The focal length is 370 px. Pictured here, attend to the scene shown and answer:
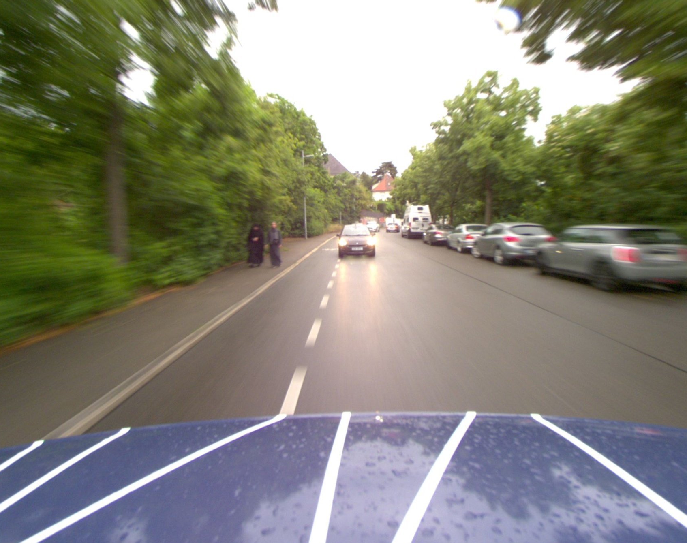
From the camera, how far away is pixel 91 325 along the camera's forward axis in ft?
19.9

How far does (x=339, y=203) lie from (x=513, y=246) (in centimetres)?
4311

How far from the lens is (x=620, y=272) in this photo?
286 inches

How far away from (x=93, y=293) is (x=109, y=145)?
308cm

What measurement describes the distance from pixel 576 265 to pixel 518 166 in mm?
11313

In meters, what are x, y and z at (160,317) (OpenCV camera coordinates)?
(-3.18, 0.77, 6.61)

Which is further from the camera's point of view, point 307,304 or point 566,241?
point 566,241

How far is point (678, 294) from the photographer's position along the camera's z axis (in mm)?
7618

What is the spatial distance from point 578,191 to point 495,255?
27.4 feet

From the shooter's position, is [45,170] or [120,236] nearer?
[120,236]

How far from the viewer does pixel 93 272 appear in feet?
18.8

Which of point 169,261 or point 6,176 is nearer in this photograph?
point 6,176

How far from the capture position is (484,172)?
19.0 m

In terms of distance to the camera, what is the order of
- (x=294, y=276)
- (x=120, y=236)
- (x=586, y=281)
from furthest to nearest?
(x=294, y=276), (x=586, y=281), (x=120, y=236)

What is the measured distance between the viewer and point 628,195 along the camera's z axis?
14.5 m

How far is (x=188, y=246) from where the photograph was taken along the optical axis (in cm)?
912

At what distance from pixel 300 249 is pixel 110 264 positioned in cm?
1506

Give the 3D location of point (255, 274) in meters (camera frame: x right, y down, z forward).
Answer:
(-2.75, 0.06, 11.70)

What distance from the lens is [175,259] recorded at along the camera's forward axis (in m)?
8.79

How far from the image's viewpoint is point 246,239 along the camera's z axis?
14.5m

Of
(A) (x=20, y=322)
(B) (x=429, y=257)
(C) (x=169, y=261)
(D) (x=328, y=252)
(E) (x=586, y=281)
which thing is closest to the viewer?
(A) (x=20, y=322)

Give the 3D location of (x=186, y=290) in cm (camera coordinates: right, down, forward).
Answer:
(-378, 43, 906)

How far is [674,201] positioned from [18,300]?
18.5 metres
